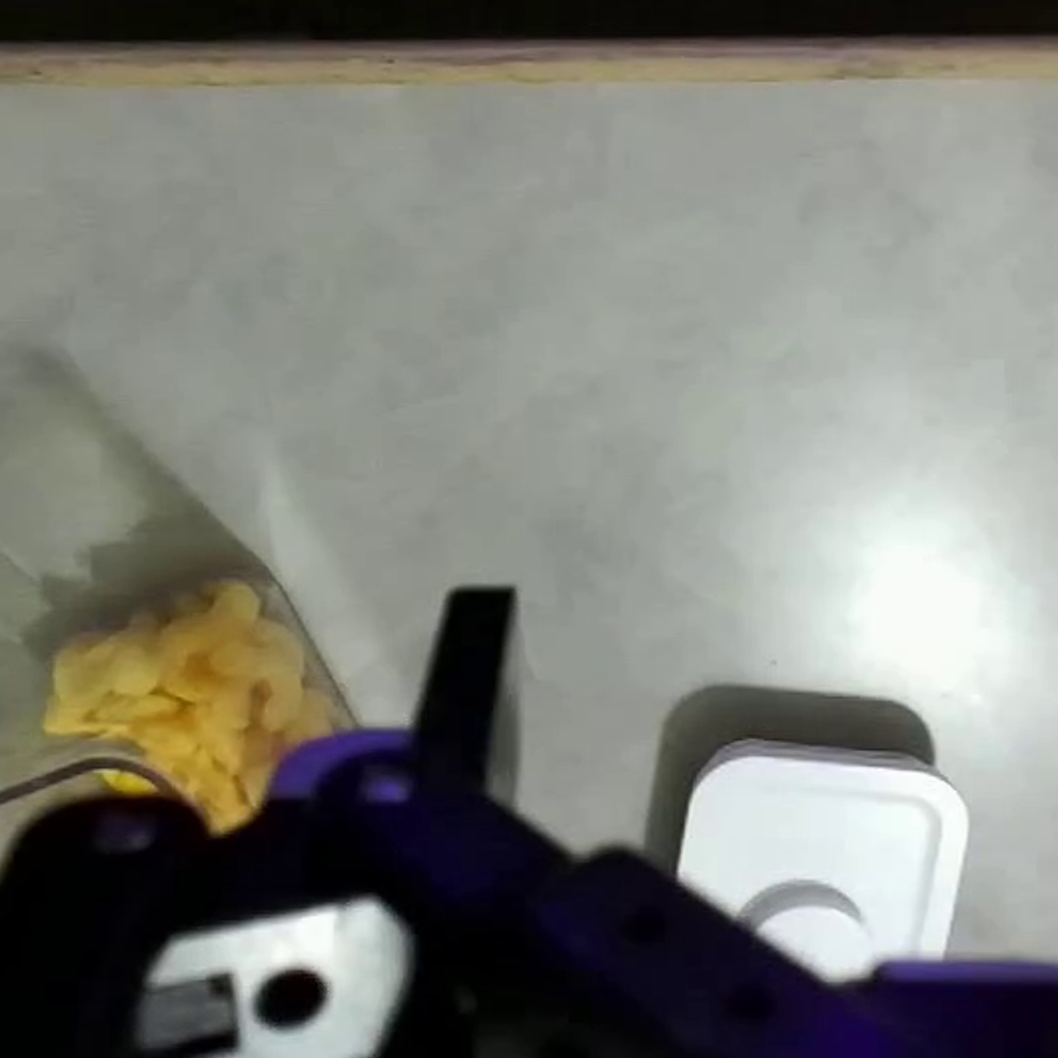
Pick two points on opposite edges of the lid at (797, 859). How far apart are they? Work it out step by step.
True size ≈ 10.6 cm
Endpoints: (683, 846), (958, 878)
Size in pixels = √((958 − 683)² + (878 − 846)²) = 277 px
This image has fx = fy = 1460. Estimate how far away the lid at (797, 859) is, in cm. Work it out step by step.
Depth = focal length × true size ÷ size in pixels = 1460 × 10.6 ÷ 277 = 55.9 cm
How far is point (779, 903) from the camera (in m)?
0.552
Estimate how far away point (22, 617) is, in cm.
54.7
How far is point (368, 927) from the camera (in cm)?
11.0
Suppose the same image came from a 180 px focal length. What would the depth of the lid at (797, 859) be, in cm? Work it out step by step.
Depth = focal length × true size ÷ size in pixels = 180 × 10.6 ÷ 277 = 6.9 cm
